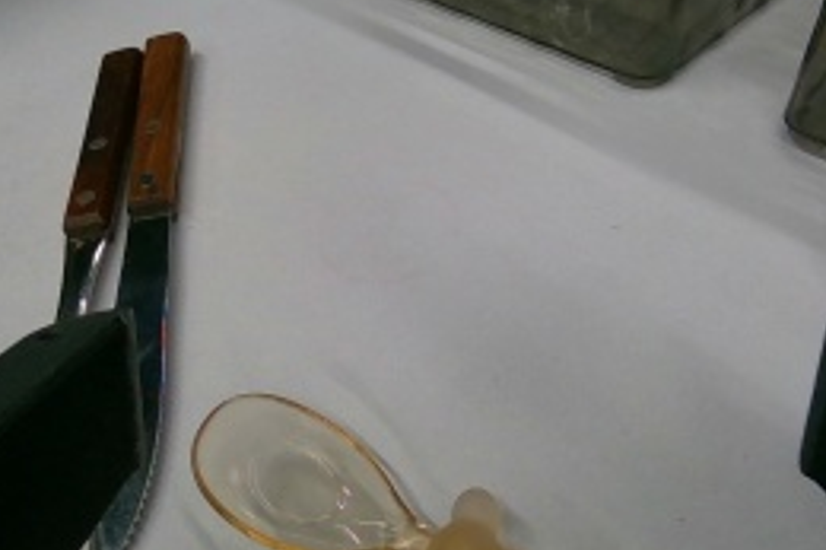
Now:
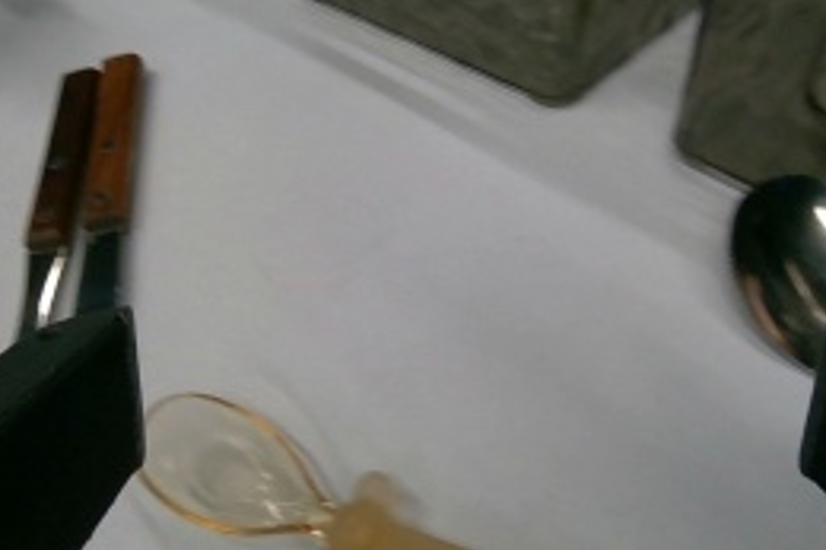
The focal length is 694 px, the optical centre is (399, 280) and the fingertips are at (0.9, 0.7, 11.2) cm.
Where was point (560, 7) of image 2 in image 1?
out of view
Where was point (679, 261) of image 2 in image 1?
[807, 254]
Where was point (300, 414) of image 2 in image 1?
[379, 421]
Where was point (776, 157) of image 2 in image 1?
out of view
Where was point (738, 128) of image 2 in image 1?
out of view
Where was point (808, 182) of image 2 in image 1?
out of view
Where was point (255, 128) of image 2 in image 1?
[312, 111]
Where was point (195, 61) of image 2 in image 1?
[242, 44]
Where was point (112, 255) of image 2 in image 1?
[162, 242]
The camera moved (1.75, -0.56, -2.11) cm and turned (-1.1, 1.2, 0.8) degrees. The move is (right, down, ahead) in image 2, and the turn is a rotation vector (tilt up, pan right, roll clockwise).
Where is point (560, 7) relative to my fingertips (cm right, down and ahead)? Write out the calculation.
Same point in image 1: out of view, so can't triangulate
Depth by eye ≈ 21.1 cm
Right of the camera = (x − centre x) × depth / focal length = (560 − 399) × 21.1 / 694 = 4.9 cm
Down from the camera = (y − centre y) × depth / focal length = (7 − 280) × 21.1 / 694 = -8.3 cm
Offset = (right, down, depth) − fingertips = (4.9, -8.3, 21.1) − (0.9, 0.7, 11.2) = (4.0, -9.0, 9.9) cm
Between the fingers? no
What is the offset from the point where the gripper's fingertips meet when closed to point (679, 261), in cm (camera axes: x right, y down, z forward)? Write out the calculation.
Same point in image 1: (807, 254)
Lens distortion: small
Corrected for the turn = (807, 254) rotated by (1.1, -1.2, -0.8) degrees = (788, 236)
Shift in x = 788 − 679 = 109 px
Pixels from centre = 788 − 399 = 389 px
Depth = (focal length × move right − pixels from centre × move ahead) / shift = (694 × 1.75 − 389 × (-2.11)) / 109 = (1214.5 − (-820.79)) / 109 = 2035.29 / 109 = 18.7 cm
Right of the camera = (x − centre x) × depth / focal length = (679 − 399) × 18.7 / 694 = 7.5 cm
Down from the camera = (y − centre y) × depth / focal length = (261 − 280) × 18.7 / 694 = -0.5 cm
Offset = (right, down, depth) − fingertips = (7.5, -0.5, 18.7) − (0.9, 0.7, 11.2) = (6.6, -1.2, 7.5) cm
Between the fingers? no
